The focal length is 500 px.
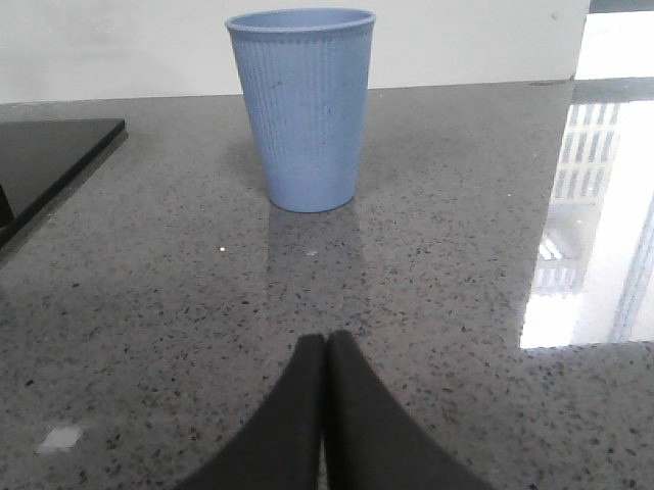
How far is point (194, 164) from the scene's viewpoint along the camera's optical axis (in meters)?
0.384

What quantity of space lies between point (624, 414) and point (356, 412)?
144 mm

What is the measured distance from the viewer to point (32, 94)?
0.555 m

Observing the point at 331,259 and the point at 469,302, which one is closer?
the point at 469,302

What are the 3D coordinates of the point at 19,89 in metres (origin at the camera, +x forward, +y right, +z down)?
(0.551, -0.340, -0.159)

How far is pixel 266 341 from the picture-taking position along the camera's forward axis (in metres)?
0.209

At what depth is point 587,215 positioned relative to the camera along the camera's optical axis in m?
0.294

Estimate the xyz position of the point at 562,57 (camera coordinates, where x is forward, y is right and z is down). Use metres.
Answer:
(0.543, 0.249, -0.190)

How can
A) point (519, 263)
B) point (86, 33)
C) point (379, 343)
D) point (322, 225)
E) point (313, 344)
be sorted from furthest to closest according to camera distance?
point (86, 33) > point (322, 225) > point (519, 263) > point (379, 343) > point (313, 344)

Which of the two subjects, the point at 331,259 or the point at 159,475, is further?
the point at 331,259

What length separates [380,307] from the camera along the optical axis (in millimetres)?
226

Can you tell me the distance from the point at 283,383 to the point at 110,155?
376 millimetres

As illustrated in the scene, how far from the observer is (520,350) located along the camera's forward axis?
201mm

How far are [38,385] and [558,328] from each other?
20.9cm

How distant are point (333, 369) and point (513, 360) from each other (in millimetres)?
130

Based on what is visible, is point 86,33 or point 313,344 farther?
point 86,33

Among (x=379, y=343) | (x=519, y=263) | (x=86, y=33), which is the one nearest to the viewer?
(x=379, y=343)

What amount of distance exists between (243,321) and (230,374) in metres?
0.031

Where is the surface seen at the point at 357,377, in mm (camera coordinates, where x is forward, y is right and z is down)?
(86, 4, 24)

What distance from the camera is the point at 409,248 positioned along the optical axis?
0.877 ft

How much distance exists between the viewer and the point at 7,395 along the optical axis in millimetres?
189

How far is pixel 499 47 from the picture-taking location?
1.764 feet

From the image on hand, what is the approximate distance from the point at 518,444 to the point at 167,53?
1.696 ft
